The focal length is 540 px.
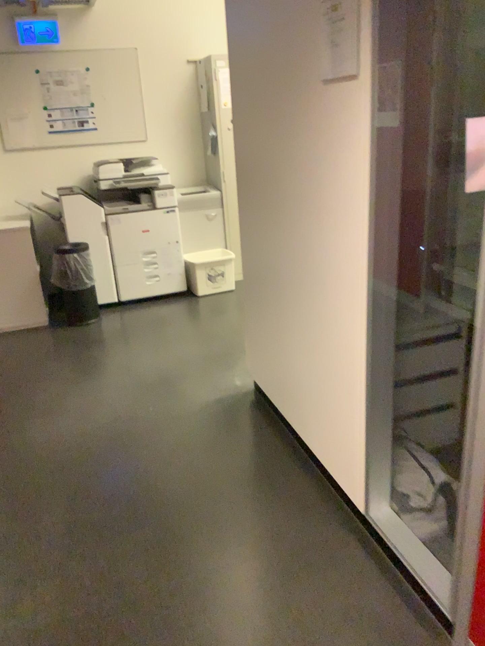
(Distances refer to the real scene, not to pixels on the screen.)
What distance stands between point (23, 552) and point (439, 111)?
2624 millimetres

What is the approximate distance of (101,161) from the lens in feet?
15.6

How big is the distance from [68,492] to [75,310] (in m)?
2.21

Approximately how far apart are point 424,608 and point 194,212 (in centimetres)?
369

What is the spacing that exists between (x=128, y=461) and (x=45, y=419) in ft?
2.26

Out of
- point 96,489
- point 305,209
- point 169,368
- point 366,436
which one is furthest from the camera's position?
point 169,368

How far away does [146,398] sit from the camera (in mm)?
2994

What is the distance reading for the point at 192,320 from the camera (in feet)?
13.5

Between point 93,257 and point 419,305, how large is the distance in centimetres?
294

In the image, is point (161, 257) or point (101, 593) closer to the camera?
point (101, 593)

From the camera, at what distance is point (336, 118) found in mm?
1605

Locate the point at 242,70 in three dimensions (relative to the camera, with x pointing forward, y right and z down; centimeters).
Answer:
(228, 0, -104)

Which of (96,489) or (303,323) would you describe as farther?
(96,489)

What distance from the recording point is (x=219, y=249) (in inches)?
190

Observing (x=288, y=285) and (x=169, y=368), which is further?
(x=169, y=368)

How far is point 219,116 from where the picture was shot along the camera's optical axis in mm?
4551

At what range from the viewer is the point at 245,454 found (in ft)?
8.00

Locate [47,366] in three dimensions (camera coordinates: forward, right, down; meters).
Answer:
(3.51, -1.26, 0.32)

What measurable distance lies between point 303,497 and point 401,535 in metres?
0.48

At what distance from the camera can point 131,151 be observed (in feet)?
15.9

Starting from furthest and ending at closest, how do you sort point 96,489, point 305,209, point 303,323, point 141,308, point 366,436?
point 141,308 > point 96,489 > point 303,323 > point 305,209 > point 366,436

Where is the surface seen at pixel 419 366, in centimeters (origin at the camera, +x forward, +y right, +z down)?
(216, 71, 20)

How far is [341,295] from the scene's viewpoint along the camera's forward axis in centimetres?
178
